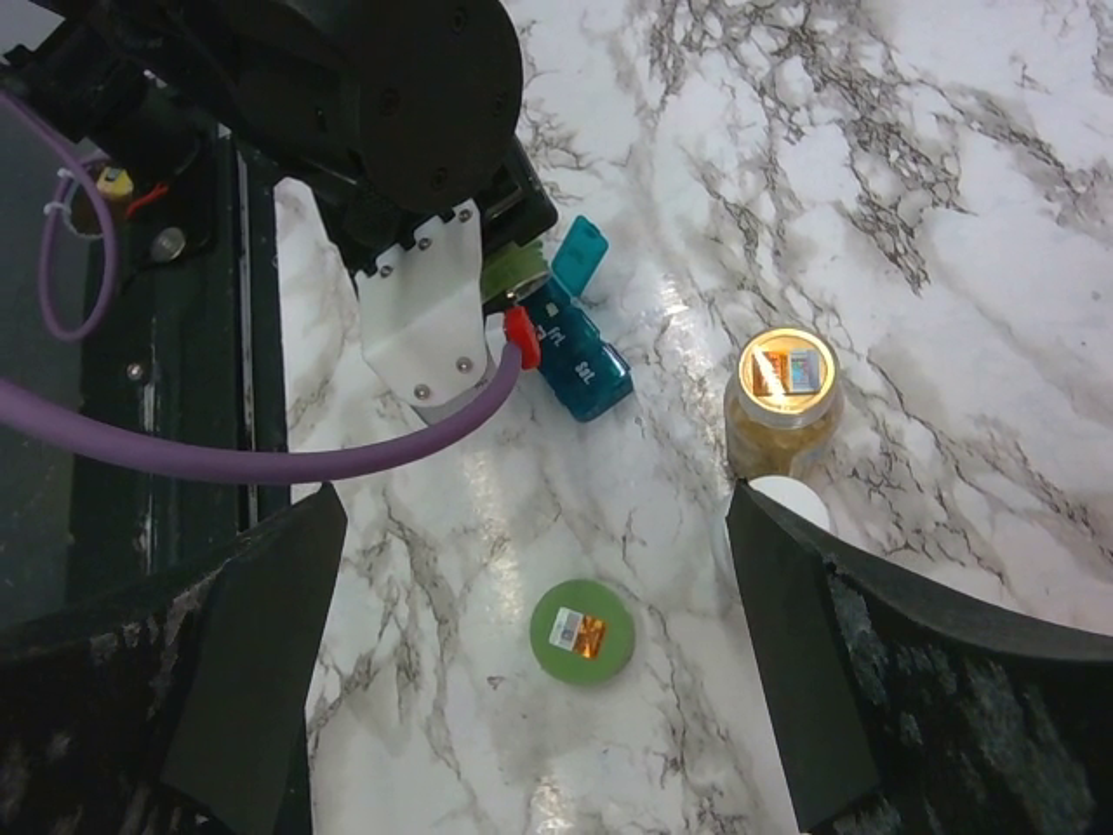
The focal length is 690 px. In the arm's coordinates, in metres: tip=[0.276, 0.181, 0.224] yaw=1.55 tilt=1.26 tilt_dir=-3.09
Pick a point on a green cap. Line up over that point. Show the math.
Green cap: at (581, 627)
Where the gripper would land: (641, 615)
Offset right in the image: about -0.027 m
Offset up in the image: about -0.007 m
Image right, in the arm's axes = (cos(yaw), sin(yaw)) = (cos(1.55), sin(1.55)) = (0.021, 1.000)
Image up, in the arm's axes = (-sin(yaw), cos(yaw)) = (-1.000, 0.021)
Move = offset right * image right + offset up * image up = -0.027 * (0.021, 1.000) + (-0.007) * (-1.000, 0.021) = (0.006, -0.027) m
New position = tip + move = (0.276, 0.181) + (0.006, -0.027) = (0.282, 0.154) m
Distance to move = sqrt(0.006^2 + (-0.027)^2) = 0.028 m
Already lined up (within 0.02 m)? 0.028 >= 0.02, so no
